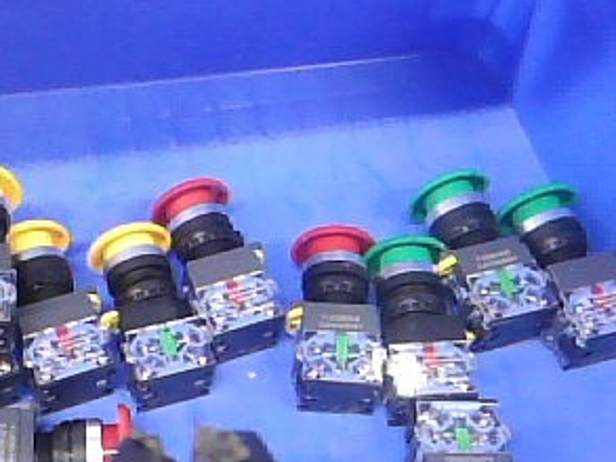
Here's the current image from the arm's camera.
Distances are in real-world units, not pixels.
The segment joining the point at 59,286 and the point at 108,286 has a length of 1.0 inches.
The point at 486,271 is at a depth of 18.1 inches.
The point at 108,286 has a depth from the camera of 17.7 inches.
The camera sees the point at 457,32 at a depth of 22.5 inches.
